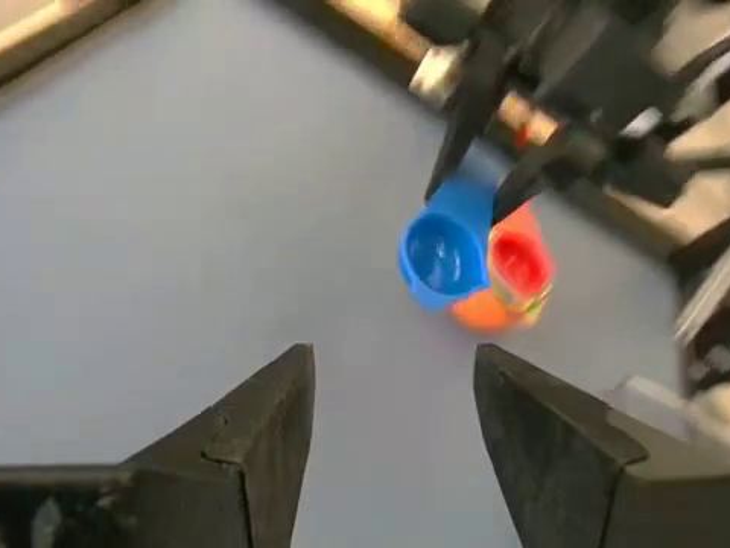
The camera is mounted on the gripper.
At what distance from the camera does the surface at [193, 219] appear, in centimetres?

40.5 centimetres.

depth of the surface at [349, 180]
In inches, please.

19.8 inches.

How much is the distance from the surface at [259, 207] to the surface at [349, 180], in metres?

0.108 metres.

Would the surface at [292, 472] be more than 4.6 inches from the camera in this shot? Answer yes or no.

No.

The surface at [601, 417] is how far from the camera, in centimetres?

7.2 centimetres.

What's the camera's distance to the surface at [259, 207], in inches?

17.3 inches.

